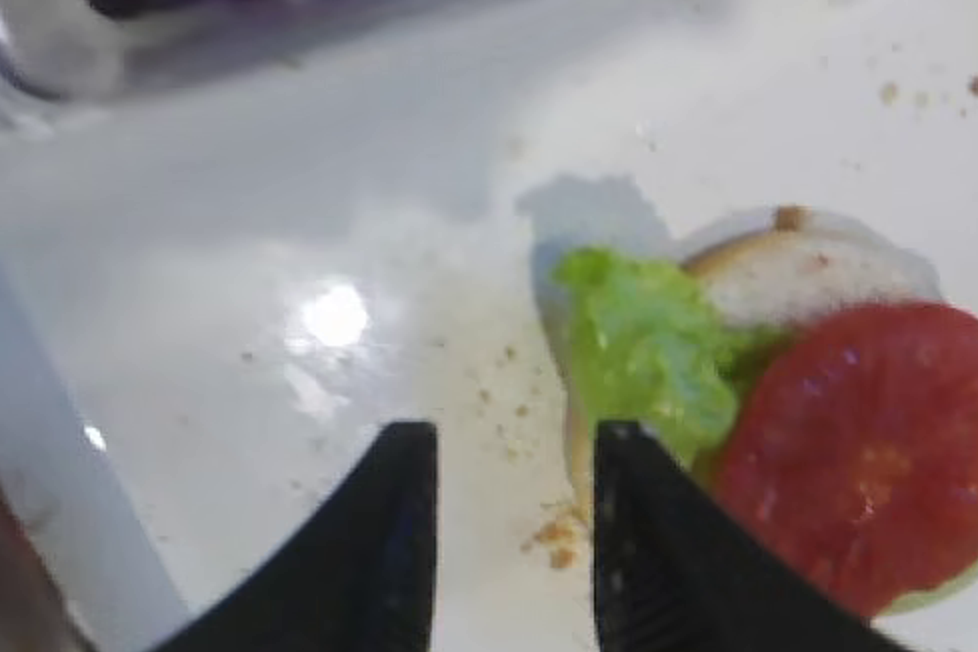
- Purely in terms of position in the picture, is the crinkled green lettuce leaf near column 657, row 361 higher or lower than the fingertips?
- The crinkled green lettuce leaf near column 657, row 361 is higher in the picture.
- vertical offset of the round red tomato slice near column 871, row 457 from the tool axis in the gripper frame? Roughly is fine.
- You'd move 3 centimeters down.
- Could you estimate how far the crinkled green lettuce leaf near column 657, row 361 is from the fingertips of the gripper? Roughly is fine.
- About 6 centimeters straight-line.
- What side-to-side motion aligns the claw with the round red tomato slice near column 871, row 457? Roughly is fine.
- Approximately 7 centimeters right.
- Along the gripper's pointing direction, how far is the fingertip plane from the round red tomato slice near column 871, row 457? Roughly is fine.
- Approx. 6 centimeters.
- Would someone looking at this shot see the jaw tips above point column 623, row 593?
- Yes.
